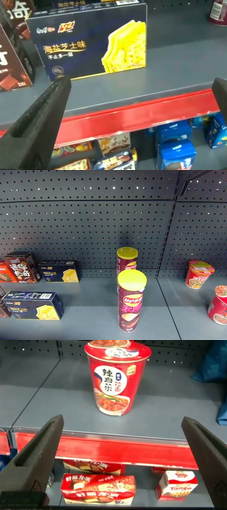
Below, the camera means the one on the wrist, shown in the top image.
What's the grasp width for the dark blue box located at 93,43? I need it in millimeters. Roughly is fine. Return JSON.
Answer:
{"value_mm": 103}
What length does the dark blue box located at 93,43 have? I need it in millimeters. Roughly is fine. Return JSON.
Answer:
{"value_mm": 155}
